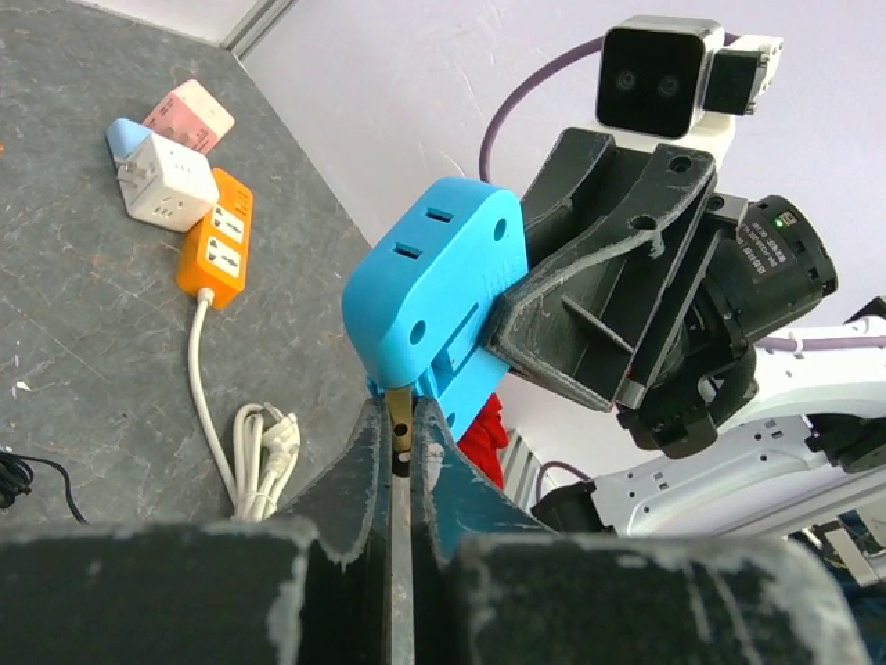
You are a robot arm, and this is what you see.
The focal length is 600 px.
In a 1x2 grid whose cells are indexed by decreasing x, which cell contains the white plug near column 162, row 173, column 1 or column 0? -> column 1
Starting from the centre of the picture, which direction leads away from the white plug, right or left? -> right
